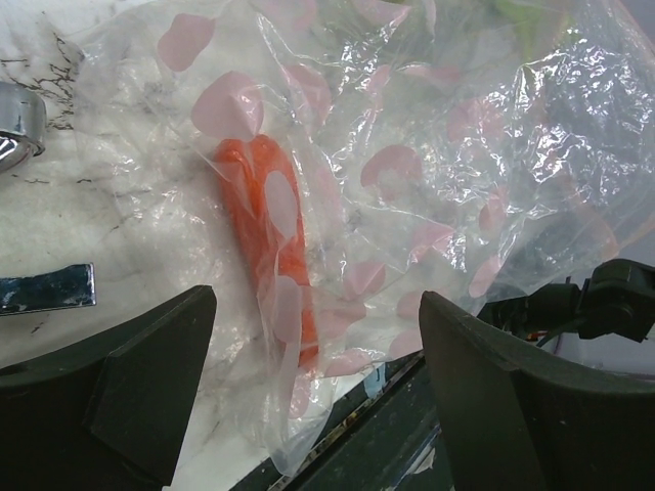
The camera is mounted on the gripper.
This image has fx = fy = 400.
Query: What's the length of the vector from point (100, 21) to point (585, 167)? In millimeters, please.
Result: Approx. 255 mm
Query: What depth would a depth sensor at the camera report for point (113, 25)? In millimeters, please.
Result: Approx. 175 mm
Query: Along the viewing direction, how far away is point (333, 459)? In millimeters, please.
Result: Approx. 265 mm
